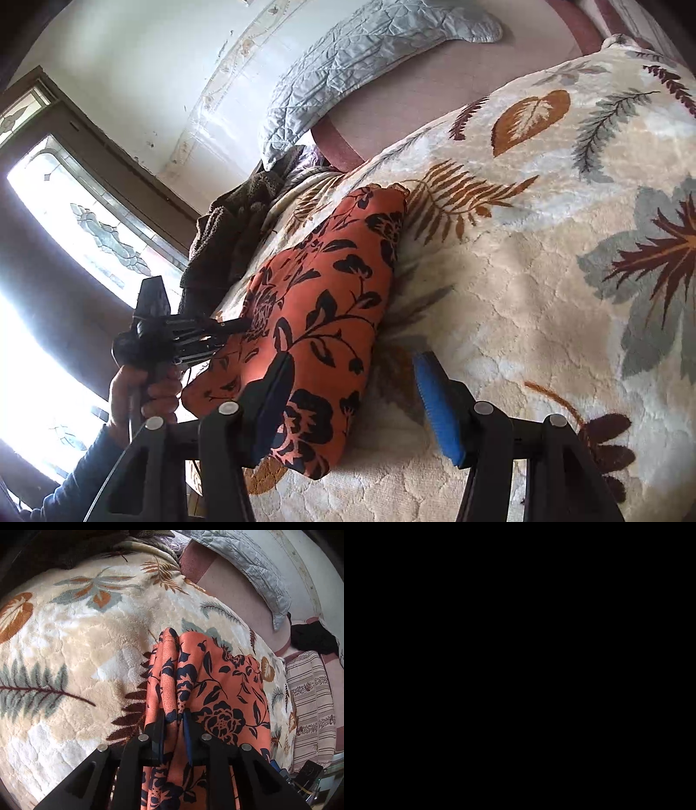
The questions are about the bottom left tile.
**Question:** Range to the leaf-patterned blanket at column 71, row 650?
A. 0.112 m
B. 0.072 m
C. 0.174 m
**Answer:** A. 0.112 m

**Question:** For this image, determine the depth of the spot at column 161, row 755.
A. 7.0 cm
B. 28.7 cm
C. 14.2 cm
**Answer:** A. 7.0 cm

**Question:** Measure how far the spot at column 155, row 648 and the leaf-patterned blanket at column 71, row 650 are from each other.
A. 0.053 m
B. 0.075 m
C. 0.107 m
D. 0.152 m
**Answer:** C. 0.107 m

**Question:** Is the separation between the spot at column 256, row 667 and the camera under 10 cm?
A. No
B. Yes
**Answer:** A. No

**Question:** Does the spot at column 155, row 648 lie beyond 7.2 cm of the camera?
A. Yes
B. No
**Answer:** A. Yes

